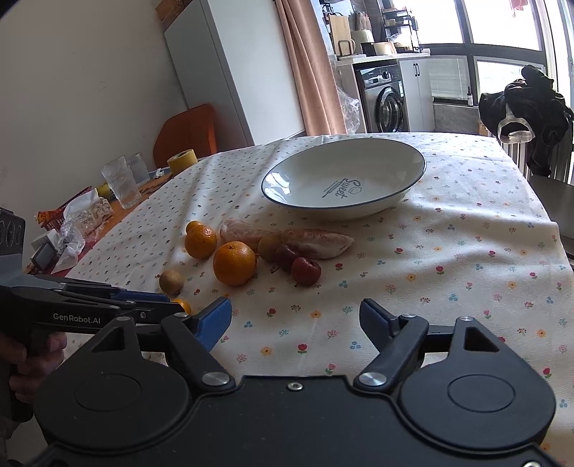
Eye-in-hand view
[INFO] far object the yellow tape roll vs the white floral cloth: The yellow tape roll
